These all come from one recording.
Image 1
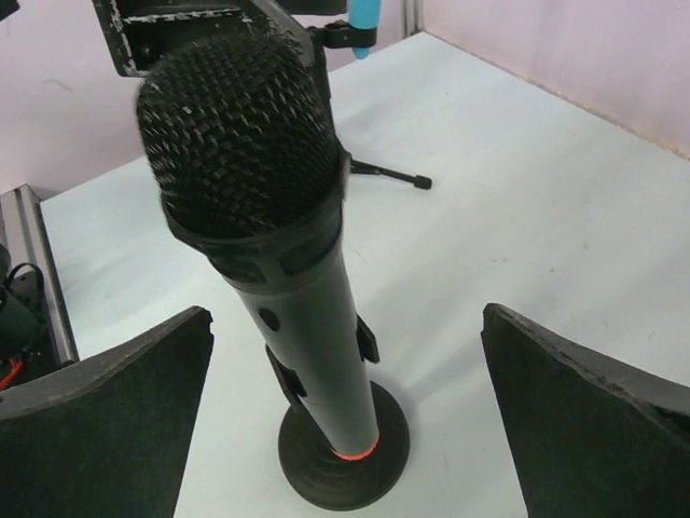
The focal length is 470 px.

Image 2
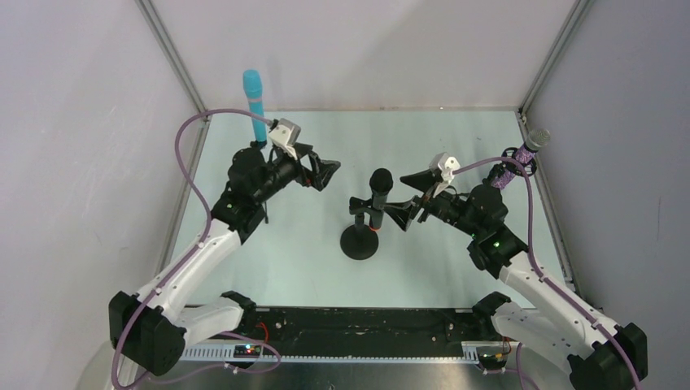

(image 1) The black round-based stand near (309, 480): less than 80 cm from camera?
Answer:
yes
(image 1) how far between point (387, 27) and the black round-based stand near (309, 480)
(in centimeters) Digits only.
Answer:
80.5
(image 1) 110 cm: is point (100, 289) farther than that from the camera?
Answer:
no
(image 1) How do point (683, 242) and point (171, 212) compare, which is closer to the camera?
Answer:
point (171, 212)
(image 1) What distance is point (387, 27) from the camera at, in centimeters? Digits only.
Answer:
87.6
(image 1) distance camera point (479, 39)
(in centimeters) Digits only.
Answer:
77.3
